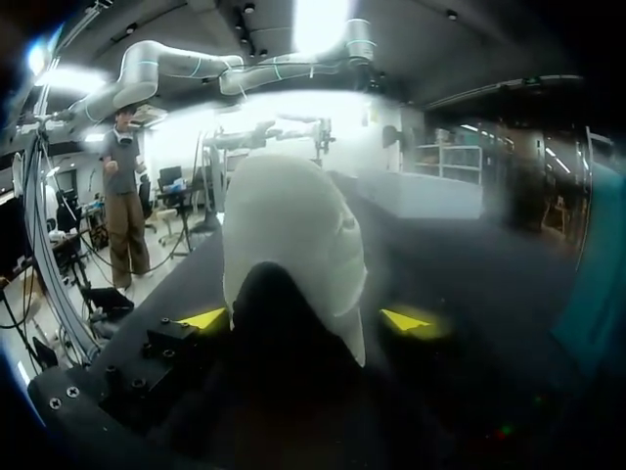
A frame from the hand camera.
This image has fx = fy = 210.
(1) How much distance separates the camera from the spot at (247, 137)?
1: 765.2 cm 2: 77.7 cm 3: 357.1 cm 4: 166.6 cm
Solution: 4
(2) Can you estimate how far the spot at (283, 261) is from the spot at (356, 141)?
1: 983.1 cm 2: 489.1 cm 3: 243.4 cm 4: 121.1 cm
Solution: 2
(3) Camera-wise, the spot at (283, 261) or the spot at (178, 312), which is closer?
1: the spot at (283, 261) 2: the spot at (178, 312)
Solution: 1
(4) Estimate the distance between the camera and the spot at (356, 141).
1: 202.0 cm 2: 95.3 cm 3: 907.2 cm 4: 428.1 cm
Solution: 4
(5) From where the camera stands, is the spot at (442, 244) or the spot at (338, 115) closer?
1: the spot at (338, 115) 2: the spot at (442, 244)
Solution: 2
